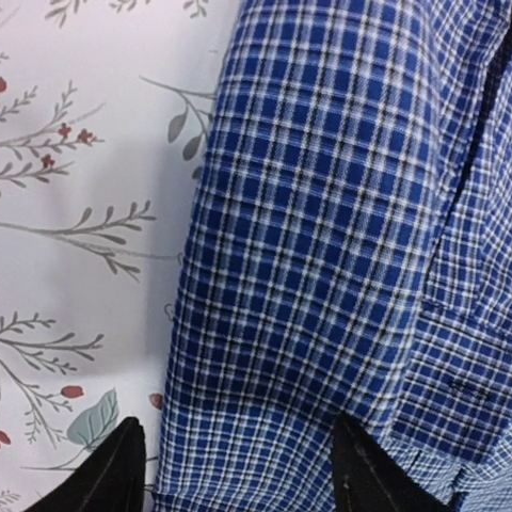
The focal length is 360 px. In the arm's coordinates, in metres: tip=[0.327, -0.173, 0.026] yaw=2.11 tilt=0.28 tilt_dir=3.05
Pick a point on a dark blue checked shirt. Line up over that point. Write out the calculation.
Dark blue checked shirt: at (382, 272)
Where the gripper would land: (233, 411)
Offset right in the image ≈ 0.034 m
Offset up in the image ≈ 0.049 m
Image right, in the arm's axes = (cos(yaw), sin(yaw)) = (cos(2.11), sin(2.11)) = (-0.513, 0.858)
Image up, in the arm's axes = (-sin(yaw), cos(yaw)) = (-0.858, -0.513)
Move = offset right * image right + offset up * image up = 0.034 * (-0.513, 0.858) + 0.049 * (-0.858, -0.513) = (-0.059, 0.004) m
Target = tip + move = (0.327, -0.173) + (-0.059, 0.004) = (0.268, -0.169) m
Length of the move = sqrt((-0.059)^2 + 0.004^2) = 0.059 m
Lined up already (within 0.02 m)? 0.059 >= 0.02, so no
